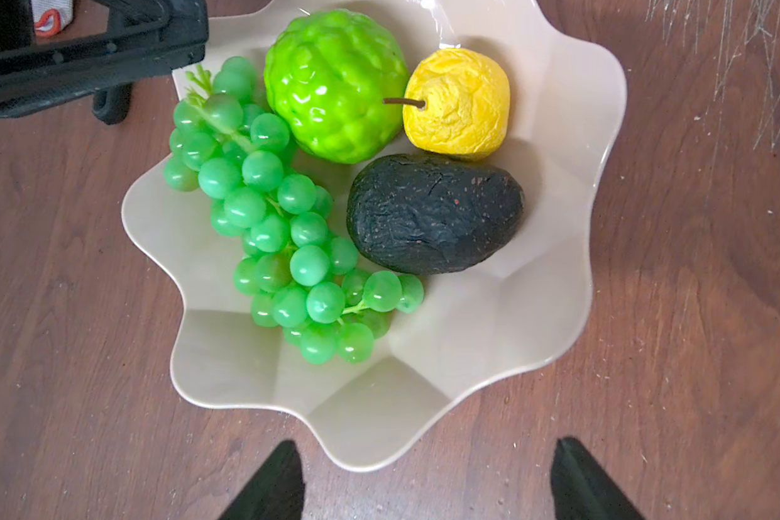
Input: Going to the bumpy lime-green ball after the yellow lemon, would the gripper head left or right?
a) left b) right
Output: a) left
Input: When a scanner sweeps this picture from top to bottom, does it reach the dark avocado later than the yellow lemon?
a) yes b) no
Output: a) yes
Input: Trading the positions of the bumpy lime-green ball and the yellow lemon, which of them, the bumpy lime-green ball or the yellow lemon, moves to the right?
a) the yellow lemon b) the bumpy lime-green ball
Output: b) the bumpy lime-green ball
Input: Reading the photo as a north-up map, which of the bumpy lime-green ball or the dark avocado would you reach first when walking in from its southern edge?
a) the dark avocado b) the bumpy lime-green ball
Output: a) the dark avocado
